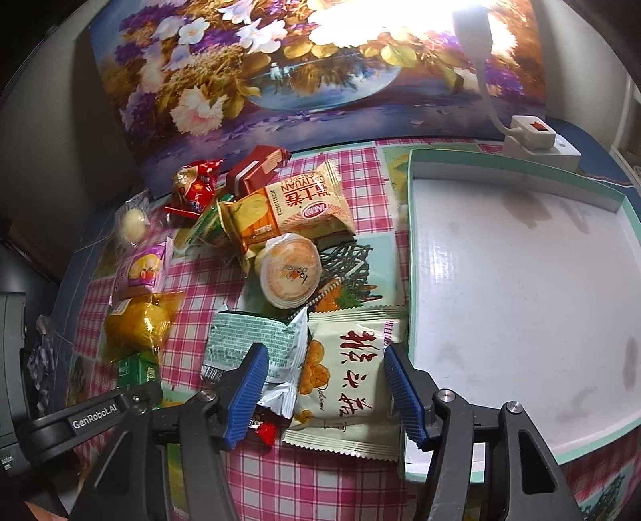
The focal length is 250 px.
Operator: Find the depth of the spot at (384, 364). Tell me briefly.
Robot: Estimated at 11.7 centimetres.
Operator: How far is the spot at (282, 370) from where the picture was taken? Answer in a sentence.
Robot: I'd estimate 12.7 centimetres.
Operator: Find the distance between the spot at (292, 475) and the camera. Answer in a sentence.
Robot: I'd estimate 12.1 centimetres.
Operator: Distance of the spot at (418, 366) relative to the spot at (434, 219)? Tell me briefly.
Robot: ~11.4 centimetres
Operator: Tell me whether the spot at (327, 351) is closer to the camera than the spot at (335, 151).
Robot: Yes.
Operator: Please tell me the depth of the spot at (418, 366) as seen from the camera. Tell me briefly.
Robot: Looks like 13.4 centimetres.
